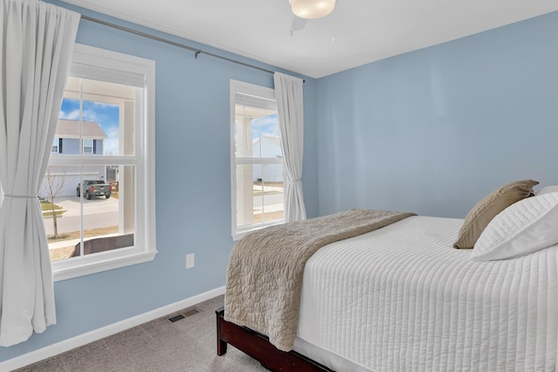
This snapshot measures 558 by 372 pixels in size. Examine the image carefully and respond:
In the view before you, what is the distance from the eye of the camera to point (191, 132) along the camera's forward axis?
289 cm

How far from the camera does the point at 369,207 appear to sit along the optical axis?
147 inches

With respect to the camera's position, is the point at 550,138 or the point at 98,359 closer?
the point at 98,359

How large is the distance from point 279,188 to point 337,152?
2.95 ft

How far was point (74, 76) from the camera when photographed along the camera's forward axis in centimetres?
225

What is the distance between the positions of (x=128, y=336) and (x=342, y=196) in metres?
2.73

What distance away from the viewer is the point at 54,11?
2045mm

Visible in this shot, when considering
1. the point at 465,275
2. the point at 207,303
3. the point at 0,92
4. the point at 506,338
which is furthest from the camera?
the point at 207,303

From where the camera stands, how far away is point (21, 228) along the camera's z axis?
192 centimetres

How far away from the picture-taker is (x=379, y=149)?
362 centimetres

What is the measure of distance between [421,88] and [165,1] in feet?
8.32

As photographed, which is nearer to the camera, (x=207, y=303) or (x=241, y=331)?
(x=241, y=331)

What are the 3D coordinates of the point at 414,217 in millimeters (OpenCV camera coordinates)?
(1181, 270, 2732)

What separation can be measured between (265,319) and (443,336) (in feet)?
2.84

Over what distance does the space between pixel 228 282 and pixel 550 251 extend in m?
1.55

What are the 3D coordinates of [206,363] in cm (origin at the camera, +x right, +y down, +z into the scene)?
(-46, 112, 198)

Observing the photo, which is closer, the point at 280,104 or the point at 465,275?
the point at 465,275

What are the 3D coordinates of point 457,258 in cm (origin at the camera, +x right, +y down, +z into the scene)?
(79, 32, 138)

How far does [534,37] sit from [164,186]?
3.37 metres

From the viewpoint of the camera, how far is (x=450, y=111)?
3.06 m

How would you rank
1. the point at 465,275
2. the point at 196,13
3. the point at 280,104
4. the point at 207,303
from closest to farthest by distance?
the point at 465,275 → the point at 196,13 → the point at 207,303 → the point at 280,104

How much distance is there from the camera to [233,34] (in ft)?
9.19

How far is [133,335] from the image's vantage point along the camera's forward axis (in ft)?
7.73
